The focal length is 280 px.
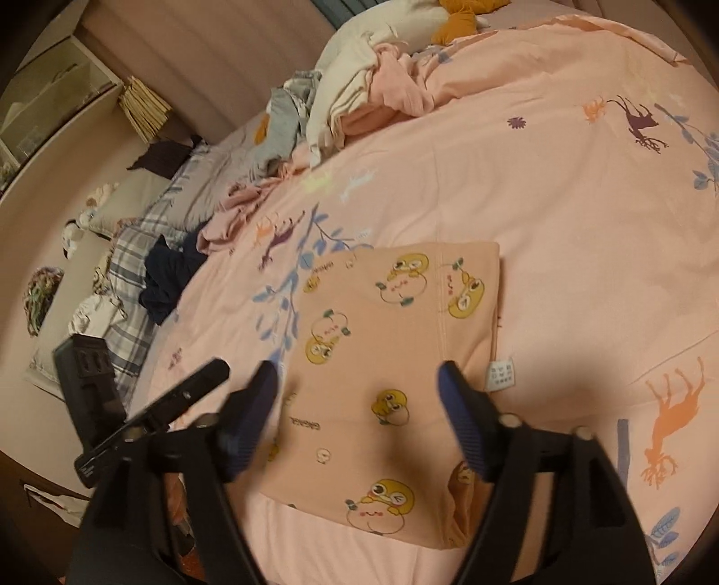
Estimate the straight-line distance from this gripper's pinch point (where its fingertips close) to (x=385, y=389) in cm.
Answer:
6.0

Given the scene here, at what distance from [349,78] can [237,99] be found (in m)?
1.215

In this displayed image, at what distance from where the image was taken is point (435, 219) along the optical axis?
0.268m

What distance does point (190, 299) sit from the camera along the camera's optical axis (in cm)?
59.0

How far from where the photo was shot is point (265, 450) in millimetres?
231

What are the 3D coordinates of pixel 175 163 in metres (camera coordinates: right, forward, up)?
(-0.957, 1.072, 0.679)

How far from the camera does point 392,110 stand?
1.323ft

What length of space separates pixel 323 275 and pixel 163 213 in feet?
3.395

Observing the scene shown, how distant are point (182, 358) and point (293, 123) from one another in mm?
590

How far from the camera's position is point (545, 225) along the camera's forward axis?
0.620ft

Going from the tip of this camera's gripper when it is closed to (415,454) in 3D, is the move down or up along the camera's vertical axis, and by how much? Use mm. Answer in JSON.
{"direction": "down", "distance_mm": 63}

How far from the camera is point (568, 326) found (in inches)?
5.74

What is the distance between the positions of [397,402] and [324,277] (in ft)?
0.501

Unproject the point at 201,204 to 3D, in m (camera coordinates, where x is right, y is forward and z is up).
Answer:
(-0.557, 0.823, 0.318)

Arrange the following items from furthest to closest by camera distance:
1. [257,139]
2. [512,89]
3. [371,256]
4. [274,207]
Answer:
[257,139] > [274,207] > [512,89] > [371,256]

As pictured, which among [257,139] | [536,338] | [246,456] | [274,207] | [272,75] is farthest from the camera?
[272,75]

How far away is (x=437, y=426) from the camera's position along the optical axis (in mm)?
150

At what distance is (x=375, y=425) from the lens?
0.170 meters

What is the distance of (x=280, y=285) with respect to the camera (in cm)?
37.5

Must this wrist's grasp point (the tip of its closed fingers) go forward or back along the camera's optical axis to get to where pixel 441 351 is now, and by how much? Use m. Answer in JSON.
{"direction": "forward", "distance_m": 0.044}

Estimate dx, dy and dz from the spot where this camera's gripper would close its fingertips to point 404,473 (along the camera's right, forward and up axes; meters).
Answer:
(0.027, 0.017, -0.076)

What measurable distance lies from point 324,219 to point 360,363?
0.260 metres

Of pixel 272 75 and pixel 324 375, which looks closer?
pixel 324 375

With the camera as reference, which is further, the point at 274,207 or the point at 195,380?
the point at 274,207

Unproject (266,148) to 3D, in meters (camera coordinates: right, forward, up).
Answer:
(-0.228, 0.578, 0.354)

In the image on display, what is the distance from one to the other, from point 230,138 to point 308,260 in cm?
112.6
